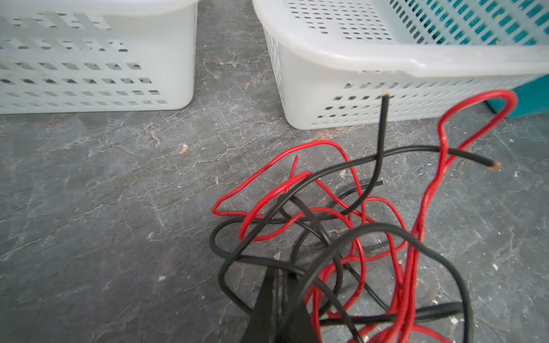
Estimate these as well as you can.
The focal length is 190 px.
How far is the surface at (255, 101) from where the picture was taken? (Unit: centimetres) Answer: 19
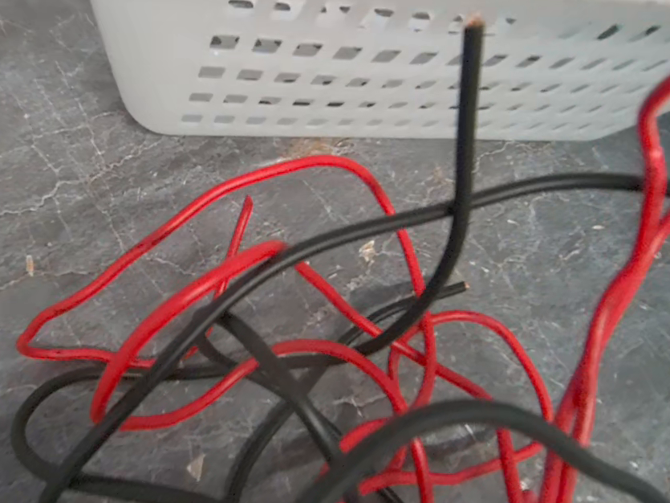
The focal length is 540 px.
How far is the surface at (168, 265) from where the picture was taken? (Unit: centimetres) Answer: 16
